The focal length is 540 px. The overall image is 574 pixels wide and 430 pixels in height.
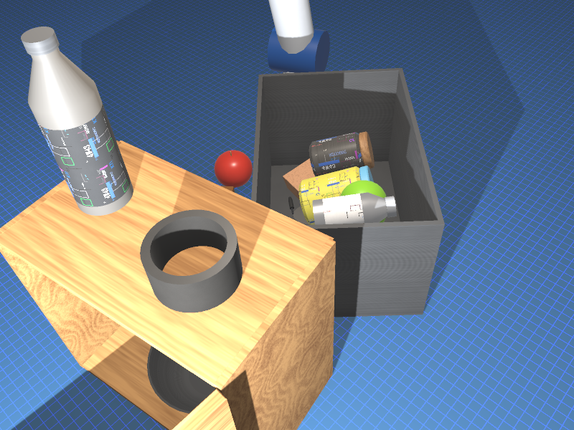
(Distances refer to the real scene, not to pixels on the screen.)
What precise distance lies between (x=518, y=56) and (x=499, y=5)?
0.911 feet

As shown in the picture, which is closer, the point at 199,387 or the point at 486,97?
the point at 199,387

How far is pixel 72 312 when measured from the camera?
2.525 ft

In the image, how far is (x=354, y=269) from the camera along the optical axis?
0.78 meters

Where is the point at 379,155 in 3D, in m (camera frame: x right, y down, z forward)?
(0.193, -0.123, 1.115)

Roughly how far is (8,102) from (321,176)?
0.89m

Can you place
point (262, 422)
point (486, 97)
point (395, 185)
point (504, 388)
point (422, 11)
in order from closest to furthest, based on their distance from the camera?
point (262, 422) → point (504, 388) → point (395, 185) → point (486, 97) → point (422, 11)

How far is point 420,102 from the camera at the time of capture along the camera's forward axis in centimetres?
126.3

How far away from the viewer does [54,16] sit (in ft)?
5.45

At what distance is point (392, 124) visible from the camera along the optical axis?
3.453 ft

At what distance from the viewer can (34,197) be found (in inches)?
43.70

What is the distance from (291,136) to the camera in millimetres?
1077

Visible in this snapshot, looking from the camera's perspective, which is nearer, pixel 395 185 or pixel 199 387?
pixel 199 387

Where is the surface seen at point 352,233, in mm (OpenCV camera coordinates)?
(89, 25, 726)

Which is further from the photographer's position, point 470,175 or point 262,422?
point 470,175

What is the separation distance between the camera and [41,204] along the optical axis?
647 mm

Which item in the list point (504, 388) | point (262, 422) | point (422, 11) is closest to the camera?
point (262, 422)

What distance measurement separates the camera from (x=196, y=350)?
503 mm

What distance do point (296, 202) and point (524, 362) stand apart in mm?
487

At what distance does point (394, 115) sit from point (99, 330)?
648 millimetres

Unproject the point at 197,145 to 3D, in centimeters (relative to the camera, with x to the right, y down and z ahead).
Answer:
(-19.9, -15.6, 119.9)

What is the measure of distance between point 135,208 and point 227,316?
0.639 feet

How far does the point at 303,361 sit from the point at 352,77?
546 millimetres
